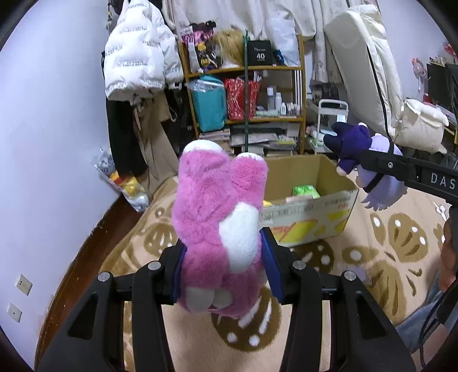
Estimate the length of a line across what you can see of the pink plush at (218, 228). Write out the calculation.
Real span ~ 4.7 cm
Edge pixels: (175, 228), (258, 229)
Span in the image = sqrt((258 - 175)**2 + (229 - 228)**2) = 83 px
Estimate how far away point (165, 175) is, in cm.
111.3
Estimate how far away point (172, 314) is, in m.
0.22
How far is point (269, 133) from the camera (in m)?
1.09
